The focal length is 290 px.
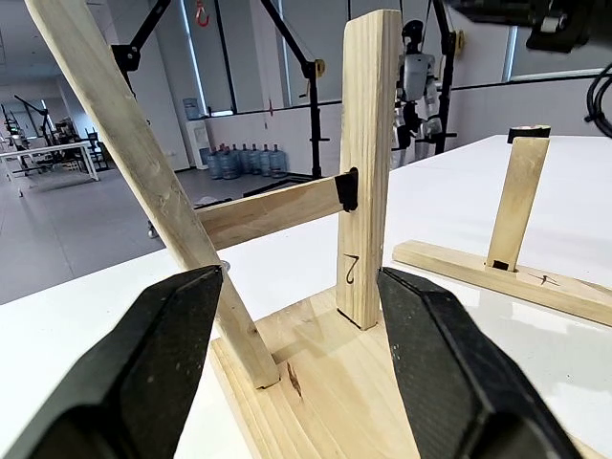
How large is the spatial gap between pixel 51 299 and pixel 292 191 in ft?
1.22

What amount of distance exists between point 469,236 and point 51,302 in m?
0.55

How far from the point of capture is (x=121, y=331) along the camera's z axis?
0.06 metres

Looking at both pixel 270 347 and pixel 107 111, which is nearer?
pixel 107 111

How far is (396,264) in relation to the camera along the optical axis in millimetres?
362

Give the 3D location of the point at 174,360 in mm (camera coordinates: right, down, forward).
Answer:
(-30, 25, 67)

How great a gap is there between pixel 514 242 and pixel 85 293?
1.613ft

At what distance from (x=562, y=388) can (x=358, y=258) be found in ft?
0.53

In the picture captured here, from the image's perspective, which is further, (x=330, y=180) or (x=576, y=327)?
(x=576, y=327)

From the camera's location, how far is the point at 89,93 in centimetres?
11.1

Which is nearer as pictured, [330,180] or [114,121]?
[114,121]

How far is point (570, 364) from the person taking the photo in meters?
0.21

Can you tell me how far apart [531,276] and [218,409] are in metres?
0.31

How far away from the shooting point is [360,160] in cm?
19.5

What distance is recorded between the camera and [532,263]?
1.109ft

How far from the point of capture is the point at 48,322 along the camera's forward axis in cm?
31.8

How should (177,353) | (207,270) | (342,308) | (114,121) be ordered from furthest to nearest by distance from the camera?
(342,308), (114,121), (207,270), (177,353)

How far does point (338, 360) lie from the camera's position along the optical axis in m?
0.20

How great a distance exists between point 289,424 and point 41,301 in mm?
372

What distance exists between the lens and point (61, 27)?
95 millimetres

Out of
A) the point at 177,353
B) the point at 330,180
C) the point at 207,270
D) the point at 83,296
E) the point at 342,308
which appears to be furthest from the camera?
the point at 83,296

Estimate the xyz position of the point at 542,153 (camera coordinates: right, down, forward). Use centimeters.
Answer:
(20.1, -8.2, 24.6)

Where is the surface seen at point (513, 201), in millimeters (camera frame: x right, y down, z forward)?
(192, -46, 270)
